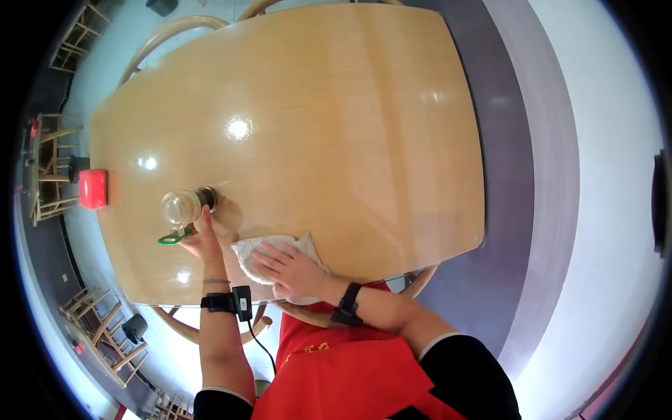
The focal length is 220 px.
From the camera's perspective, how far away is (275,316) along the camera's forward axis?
95.1cm

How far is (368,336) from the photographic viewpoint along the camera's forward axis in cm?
38.6

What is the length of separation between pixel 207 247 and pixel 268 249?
0.130m

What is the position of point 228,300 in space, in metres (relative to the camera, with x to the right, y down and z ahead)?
(-0.210, 0.181, 0.330)

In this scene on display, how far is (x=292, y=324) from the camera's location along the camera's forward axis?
559mm

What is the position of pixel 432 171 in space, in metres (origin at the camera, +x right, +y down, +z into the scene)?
(0.353, -0.126, 0.779)

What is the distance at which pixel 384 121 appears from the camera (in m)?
1.029

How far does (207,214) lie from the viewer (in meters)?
0.336

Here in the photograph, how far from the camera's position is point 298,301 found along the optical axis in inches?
17.41

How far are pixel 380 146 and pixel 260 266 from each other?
0.907 meters

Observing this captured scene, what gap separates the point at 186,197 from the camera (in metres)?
0.280

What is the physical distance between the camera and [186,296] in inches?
18.01

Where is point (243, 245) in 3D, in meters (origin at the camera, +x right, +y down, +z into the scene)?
(-0.211, 0.089, 0.420)

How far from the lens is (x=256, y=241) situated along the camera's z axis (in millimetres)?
422

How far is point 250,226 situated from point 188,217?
160 millimetres
